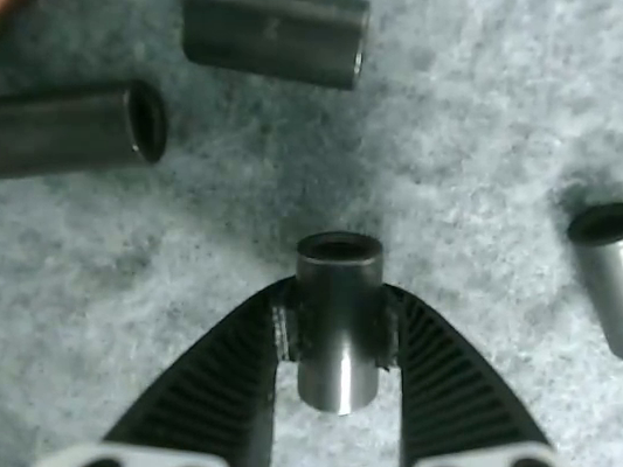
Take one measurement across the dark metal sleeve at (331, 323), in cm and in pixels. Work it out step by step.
Real span ~ 1.8 cm
Endpoints: (299, 323), (383, 323)
Span in pixels = 383 - 299 = 84 px
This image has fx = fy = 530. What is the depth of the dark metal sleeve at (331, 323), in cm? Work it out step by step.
Depth = focal length * real span / span in pixels = 530 * 1.8 / 84 = 11.4 cm
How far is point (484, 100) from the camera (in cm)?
11.6
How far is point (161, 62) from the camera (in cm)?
11.4
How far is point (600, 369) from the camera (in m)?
0.14
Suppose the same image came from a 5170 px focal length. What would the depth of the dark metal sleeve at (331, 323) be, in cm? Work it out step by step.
Depth = focal length * real span / span in pixels = 5170 * 1.8 / 84 = 110.8 cm
